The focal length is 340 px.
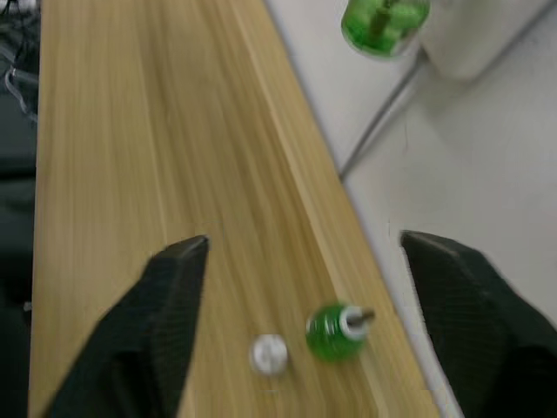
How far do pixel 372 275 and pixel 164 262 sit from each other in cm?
26.7

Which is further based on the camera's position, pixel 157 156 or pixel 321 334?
pixel 157 156

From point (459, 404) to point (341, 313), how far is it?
0.160 m

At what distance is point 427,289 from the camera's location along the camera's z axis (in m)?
0.091

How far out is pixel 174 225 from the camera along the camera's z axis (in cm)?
29.3

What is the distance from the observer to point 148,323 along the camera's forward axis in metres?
0.063

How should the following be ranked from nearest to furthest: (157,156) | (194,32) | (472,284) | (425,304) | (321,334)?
(472,284) → (425,304) → (321,334) → (157,156) → (194,32)

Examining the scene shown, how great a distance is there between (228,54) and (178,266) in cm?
40.9

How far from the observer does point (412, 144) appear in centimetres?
27.3

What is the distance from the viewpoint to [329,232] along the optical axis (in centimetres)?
32.8

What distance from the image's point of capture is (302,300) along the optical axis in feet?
0.942

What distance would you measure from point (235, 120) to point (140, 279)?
1.042 feet

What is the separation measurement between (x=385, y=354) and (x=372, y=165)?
171mm

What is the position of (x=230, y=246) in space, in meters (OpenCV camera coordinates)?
(-0.042, 0.032, 0.299)

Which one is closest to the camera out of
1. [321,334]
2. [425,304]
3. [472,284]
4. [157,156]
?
[472,284]

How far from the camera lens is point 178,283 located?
0.241 feet

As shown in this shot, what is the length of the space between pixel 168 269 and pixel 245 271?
218 millimetres

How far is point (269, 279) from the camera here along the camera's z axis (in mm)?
291

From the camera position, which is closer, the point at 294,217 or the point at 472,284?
the point at 472,284

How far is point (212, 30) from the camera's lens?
442 mm

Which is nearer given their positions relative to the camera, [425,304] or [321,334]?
[425,304]

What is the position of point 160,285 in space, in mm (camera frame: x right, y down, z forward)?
(-25, 16, 72)

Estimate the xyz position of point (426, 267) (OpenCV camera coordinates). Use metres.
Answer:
(0.040, 0.015, 0.091)
